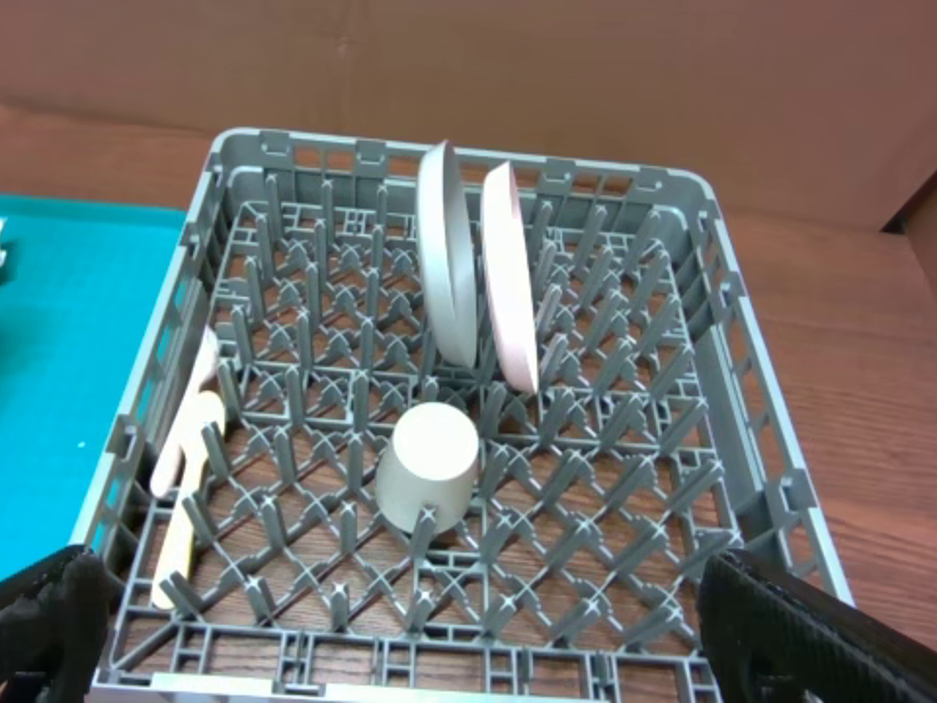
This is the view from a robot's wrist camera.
Measured at the fingertips, my distance to the white plate at 444,243 is 35.4 centimeters.
